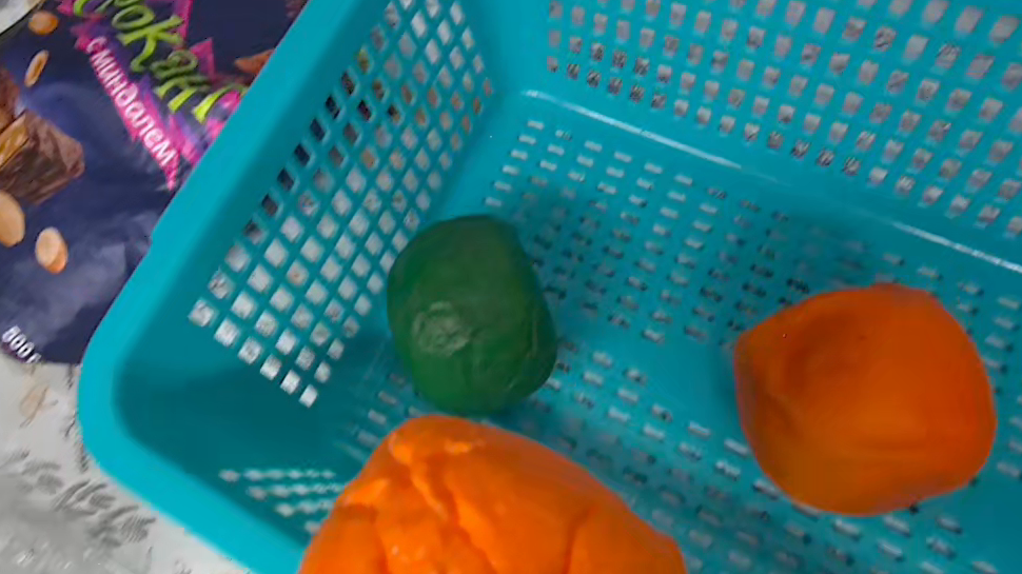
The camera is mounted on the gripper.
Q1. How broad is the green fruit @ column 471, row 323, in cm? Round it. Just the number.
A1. 5

